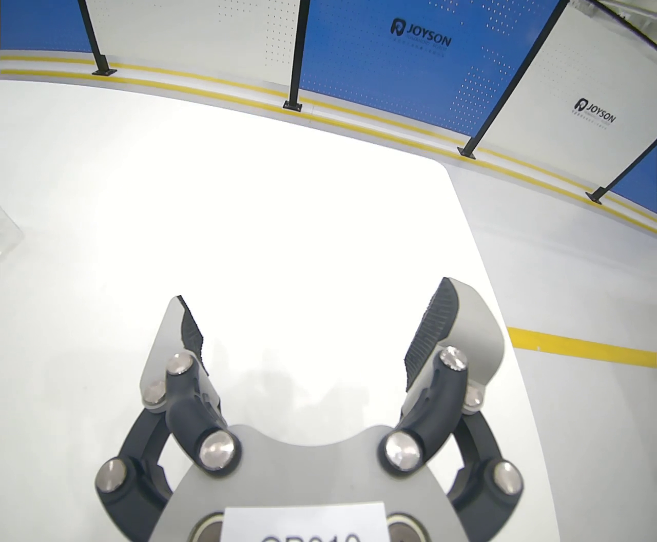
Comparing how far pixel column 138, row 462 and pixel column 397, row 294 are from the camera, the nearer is pixel column 138, row 462.
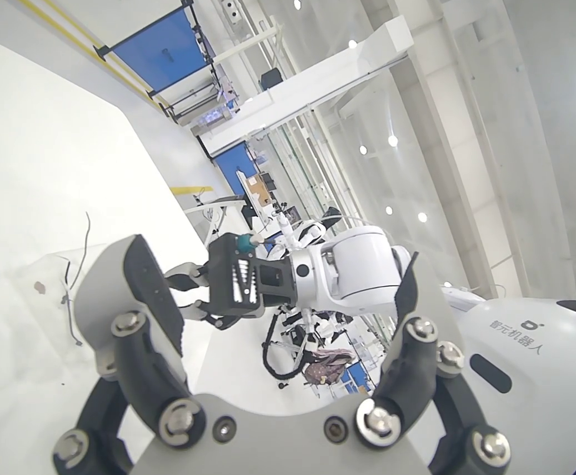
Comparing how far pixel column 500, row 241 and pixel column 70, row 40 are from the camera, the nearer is pixel column 70, row 40.
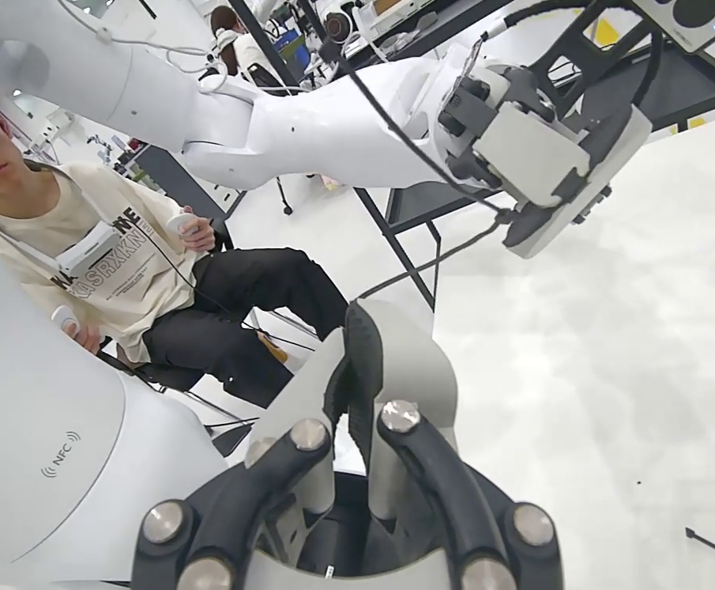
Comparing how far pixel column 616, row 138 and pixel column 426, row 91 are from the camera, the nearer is pixel column 616, row 138.
